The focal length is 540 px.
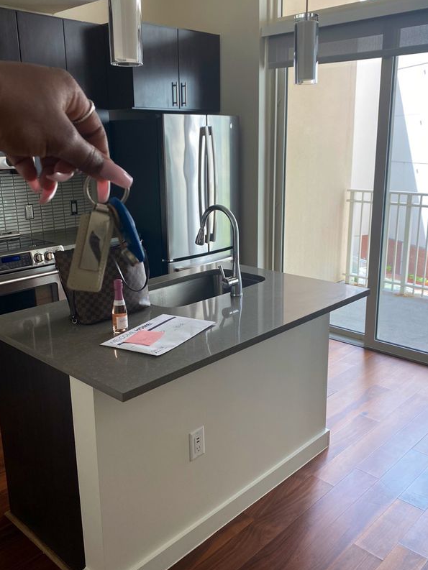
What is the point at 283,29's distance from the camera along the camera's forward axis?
394 centimetres

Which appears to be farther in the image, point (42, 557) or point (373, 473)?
point (373, 473)

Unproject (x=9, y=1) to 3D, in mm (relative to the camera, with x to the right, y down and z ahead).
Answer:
(-1343, -1863, 3548)

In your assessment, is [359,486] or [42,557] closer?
[42,557]

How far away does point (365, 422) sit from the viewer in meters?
3.14

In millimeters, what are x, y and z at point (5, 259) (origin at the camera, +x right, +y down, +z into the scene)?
(-1293, -156, 3356)

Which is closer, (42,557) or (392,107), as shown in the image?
(42,557)

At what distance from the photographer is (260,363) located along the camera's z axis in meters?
2.34

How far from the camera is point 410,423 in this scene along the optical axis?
313cm

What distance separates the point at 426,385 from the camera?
3.61m

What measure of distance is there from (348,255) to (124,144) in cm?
228

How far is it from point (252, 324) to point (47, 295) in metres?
1.99

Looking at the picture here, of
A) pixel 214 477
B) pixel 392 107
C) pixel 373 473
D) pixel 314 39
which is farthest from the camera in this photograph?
pixel 392 107

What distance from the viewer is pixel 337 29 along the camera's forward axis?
12.2ft

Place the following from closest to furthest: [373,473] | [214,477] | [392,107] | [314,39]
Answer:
1. [314,39]
2. [214,477]
3. [373,473]
4. [392,107]

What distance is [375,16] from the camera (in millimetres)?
3499

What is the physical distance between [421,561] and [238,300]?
1.27 meters

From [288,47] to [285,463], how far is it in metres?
2.99

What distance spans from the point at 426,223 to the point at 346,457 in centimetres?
217

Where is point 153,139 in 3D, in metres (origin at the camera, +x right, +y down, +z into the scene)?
(-0.42, -1.02, 3.78)

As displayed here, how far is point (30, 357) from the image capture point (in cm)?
200

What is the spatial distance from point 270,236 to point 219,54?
1.53m

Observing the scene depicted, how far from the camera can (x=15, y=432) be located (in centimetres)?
221
